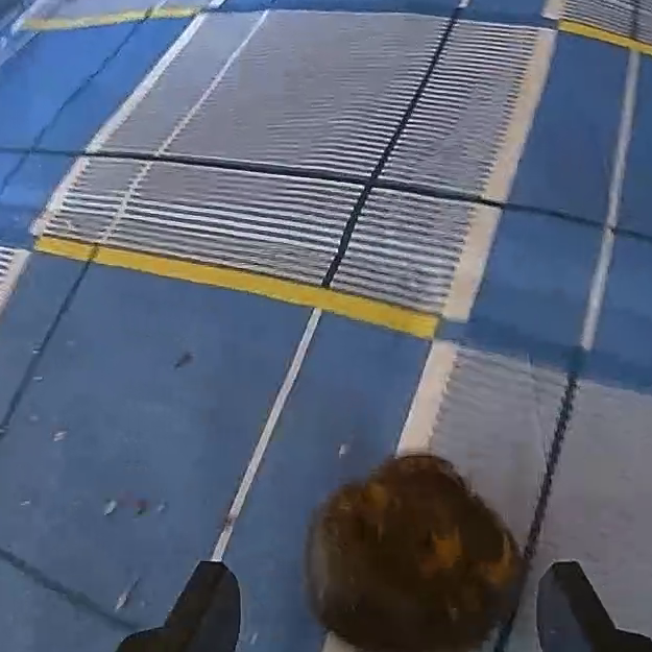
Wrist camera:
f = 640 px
i need the depth for the dark brown wrinkled fruit
a. 45.0 centimetres
b. 29.7 centimetres
c. 13.0 centimetres
d. 19.6 centimetres
c

the dark brown wrinkled fruit how wide
a. 2.3 centimetres
b. 4.6 centimetres
b

